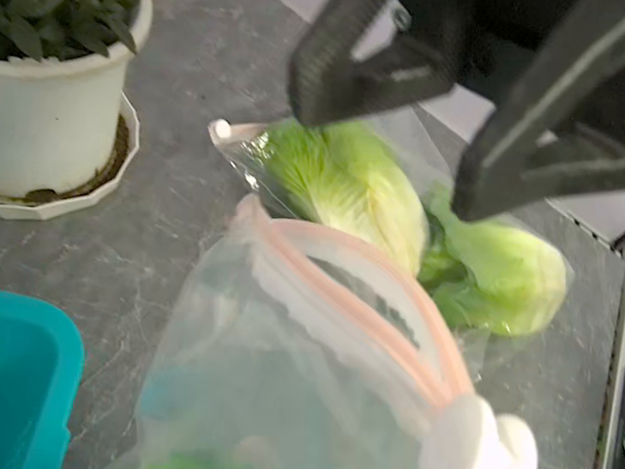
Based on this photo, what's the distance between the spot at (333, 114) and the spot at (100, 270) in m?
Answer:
0.372 m
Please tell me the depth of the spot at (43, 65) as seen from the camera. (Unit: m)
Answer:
0.378 m
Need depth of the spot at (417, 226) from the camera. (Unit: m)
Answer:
0.493 m
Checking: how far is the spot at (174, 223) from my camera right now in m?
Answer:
0.518 m
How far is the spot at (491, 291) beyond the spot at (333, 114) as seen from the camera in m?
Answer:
0.328 m
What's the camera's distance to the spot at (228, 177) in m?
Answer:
0.564 m
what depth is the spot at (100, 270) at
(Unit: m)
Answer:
0.474 m
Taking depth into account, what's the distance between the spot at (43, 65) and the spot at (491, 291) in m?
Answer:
0.355 m
